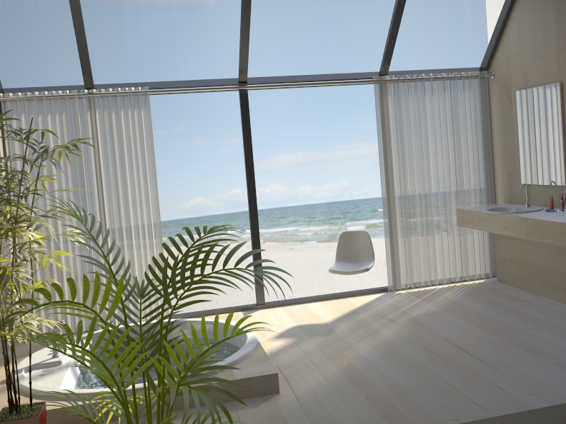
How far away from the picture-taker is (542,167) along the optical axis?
549 centimetres

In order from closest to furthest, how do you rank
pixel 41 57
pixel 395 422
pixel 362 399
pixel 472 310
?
pixel 395 422 < pixel 362 399 < pixel 472 310 < pixel 41 57

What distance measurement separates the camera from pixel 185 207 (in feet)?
52.4

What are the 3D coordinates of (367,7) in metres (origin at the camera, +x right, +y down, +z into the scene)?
(2.16, -5.22, 15.88)

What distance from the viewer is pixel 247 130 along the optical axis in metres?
5.85

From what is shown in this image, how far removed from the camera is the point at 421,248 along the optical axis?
617 cm

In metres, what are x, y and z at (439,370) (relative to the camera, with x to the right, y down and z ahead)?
(0.98, 0.99, 3.94)

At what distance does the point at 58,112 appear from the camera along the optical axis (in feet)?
17.8

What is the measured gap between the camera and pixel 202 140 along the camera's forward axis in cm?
1595

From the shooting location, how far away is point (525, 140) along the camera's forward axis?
18.7 ft

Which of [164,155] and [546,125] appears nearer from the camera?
[546,125]

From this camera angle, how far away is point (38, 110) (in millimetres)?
5392

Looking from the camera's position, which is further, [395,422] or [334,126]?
[334,126]

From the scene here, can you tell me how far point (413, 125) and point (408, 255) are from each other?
1.27 m

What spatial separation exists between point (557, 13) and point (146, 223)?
393 centimetres

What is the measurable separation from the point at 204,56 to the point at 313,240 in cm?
544

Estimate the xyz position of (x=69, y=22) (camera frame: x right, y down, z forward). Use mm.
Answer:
(-4932, -4397, 14778)

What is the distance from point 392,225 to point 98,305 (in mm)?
2793

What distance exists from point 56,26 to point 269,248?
7.31 metres

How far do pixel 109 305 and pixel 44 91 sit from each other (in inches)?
75.0

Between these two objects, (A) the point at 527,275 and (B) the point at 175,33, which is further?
(B) the point at 175,33

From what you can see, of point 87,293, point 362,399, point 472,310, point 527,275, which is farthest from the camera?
point 527,275

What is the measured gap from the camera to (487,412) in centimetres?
325
